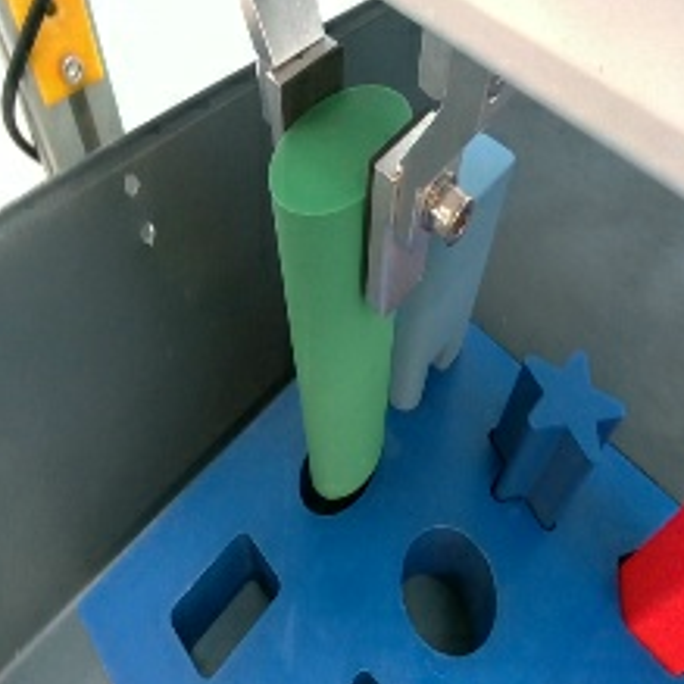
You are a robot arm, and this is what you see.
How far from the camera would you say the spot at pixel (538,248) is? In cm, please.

33.5 cm

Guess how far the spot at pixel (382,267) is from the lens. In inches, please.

5.1 in

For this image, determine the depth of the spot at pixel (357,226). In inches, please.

5.1 in

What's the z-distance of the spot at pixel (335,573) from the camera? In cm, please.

22.4 cm

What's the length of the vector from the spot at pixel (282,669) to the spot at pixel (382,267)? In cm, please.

14.3 cm

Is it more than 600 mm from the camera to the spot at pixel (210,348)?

nope

